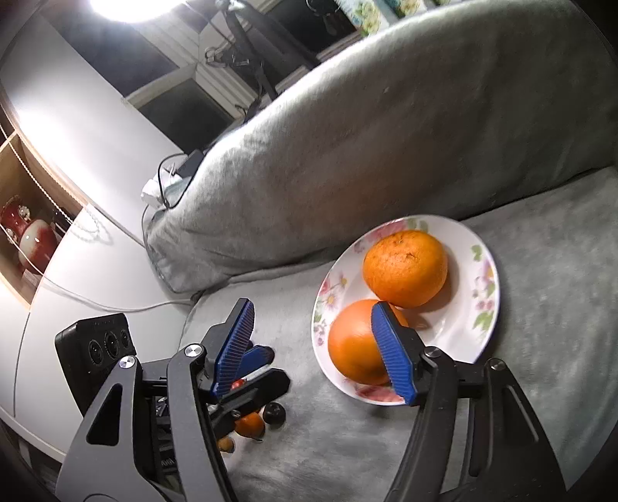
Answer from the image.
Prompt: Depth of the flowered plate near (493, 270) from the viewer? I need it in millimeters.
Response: 138

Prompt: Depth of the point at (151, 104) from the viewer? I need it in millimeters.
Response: 595

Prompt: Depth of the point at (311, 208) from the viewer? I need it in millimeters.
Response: 241

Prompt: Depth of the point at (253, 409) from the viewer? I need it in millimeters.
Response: 106

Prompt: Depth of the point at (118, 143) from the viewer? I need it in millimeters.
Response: 447

